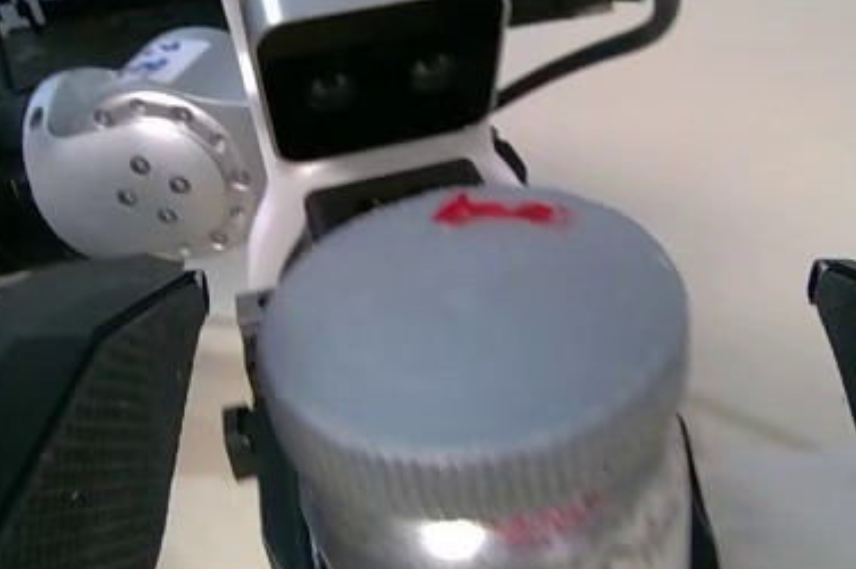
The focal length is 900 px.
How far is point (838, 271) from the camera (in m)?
0.098
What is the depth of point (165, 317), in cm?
8.8
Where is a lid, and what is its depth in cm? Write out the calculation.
Pixel: (470, 353)
Opposite edges: (258, 352), (686, 352)
Span in the image = 686 - 258 = 428 px
Actual span: about 4.9 cm
Depth = focal length * actual span / span in the image = 900 * 4.9 / 428 = 10.3 cm
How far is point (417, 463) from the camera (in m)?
0.088
